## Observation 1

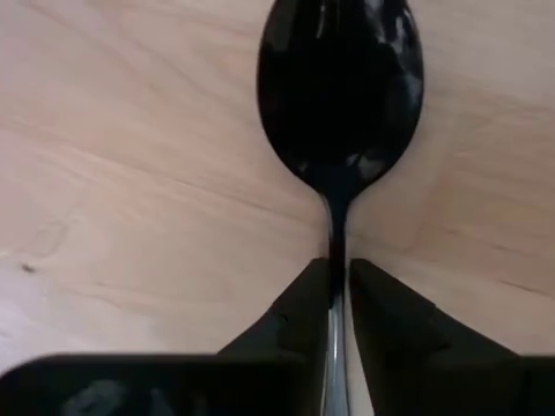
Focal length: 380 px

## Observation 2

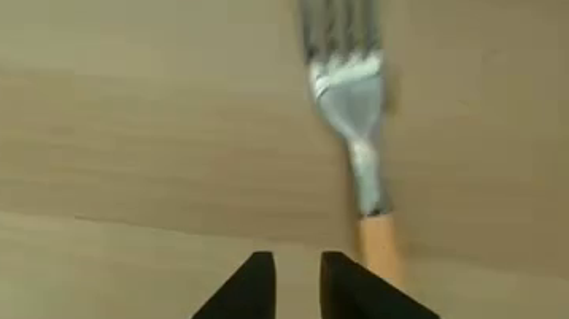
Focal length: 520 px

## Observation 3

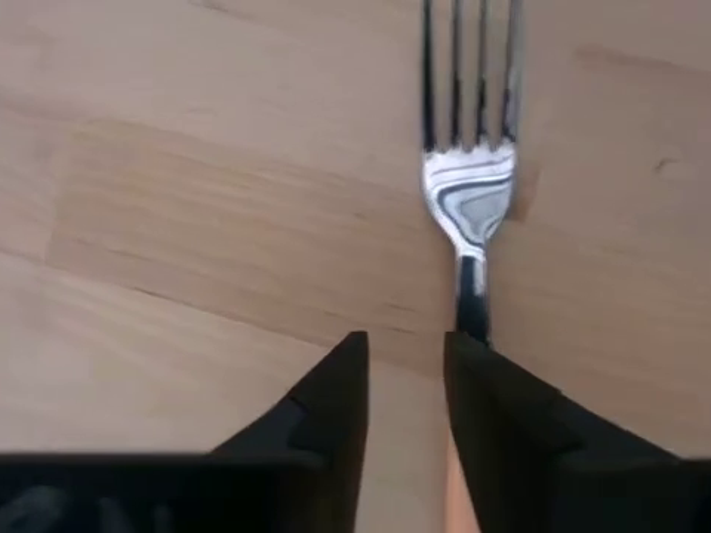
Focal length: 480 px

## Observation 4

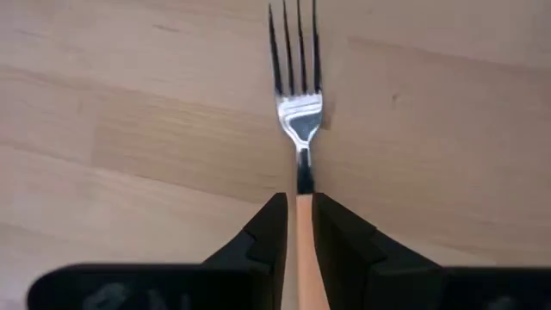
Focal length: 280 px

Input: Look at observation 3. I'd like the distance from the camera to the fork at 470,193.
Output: around 12.2 centimeters
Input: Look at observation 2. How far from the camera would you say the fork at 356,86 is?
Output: around 16.8 centimeters
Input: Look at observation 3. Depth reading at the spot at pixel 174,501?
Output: around 3.4 centimeters
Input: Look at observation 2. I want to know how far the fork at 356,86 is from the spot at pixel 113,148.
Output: around 8.0 centimeters
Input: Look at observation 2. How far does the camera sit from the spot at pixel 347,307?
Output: around 8.2 centimeters
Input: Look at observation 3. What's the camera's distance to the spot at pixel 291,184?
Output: around 13.0 centimeters
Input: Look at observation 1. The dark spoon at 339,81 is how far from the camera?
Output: around 8.4 centimeters
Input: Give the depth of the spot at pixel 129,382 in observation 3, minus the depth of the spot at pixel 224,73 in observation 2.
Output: -2.4 centimeters
